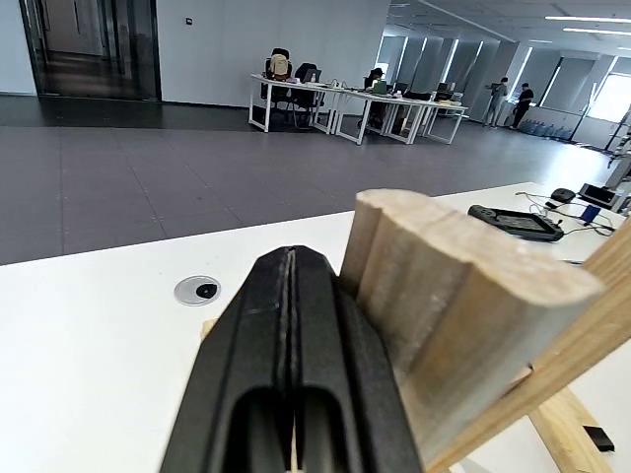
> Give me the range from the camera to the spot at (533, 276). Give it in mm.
64 millimetres
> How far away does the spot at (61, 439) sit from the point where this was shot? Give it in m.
0.241 metres
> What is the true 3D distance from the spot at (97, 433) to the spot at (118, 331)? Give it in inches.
4.6 inches
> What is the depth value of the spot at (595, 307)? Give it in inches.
4.4 inches
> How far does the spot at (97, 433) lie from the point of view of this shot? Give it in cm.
25.0 centimetres
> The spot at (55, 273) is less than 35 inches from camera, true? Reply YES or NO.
YES
